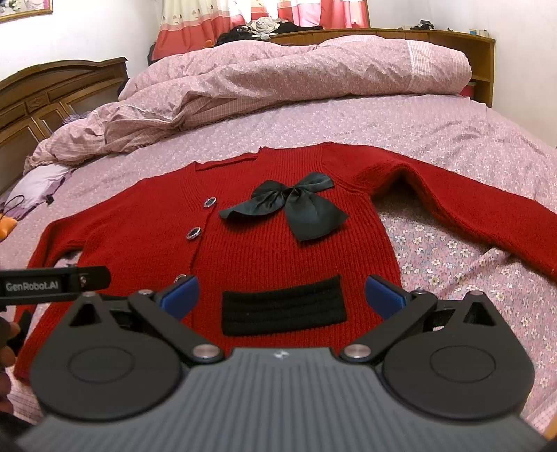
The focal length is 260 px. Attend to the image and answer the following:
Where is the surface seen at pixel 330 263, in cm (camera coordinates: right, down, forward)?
(4.6, 4.8, 24.4)

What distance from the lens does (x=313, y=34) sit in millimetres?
1975

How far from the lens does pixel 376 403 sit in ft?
0.124

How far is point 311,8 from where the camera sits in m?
2.014

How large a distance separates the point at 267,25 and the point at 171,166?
2.317m

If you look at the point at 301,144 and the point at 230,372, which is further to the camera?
the point at 301,144

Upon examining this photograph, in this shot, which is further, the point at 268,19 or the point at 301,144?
the point at 268,19

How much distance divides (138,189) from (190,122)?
15.54 inches

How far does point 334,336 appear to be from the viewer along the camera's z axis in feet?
0.644

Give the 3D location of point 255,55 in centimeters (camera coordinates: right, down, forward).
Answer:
(-12.9, -75.6, 107.2)

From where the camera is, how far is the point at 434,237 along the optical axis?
0.806 feet

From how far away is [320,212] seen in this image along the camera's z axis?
0.967 ft

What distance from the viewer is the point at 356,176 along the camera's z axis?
32.2cm

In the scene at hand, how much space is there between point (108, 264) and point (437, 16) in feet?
10.214

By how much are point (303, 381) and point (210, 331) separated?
20.8 cm

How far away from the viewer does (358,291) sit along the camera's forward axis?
0.217 meters

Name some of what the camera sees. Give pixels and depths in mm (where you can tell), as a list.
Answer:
- small red knit cardigan (272, 250): 270 mm
- black bow (292, 205): 320 mm
- rumpled pink duvet (279, 77): 700 mm
- wooden headboard (52, 94)
